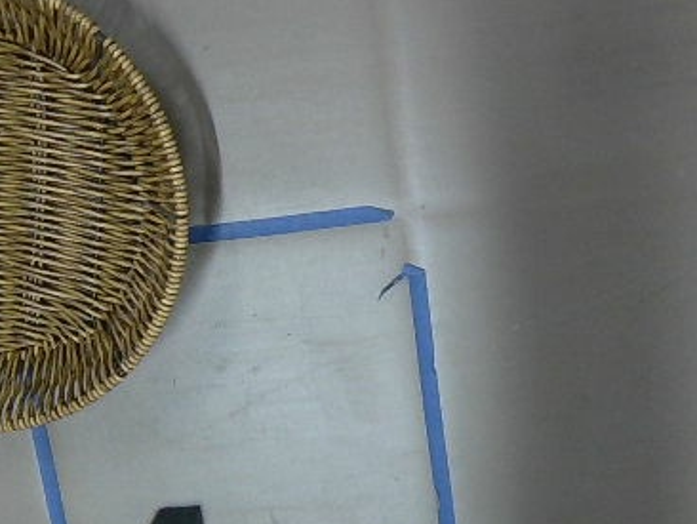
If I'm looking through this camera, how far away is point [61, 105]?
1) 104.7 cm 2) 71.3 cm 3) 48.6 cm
3) 48.6 cm
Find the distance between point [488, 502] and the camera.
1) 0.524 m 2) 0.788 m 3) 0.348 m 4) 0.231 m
1) 0.524 m
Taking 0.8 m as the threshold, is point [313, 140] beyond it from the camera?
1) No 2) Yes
1) No
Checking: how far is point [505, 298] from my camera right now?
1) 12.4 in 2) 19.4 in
2) 19.4 in
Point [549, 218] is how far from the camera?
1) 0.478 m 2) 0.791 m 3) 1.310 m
1) 0.478 m
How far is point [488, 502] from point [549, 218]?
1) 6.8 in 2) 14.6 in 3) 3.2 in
1) 6.8 in
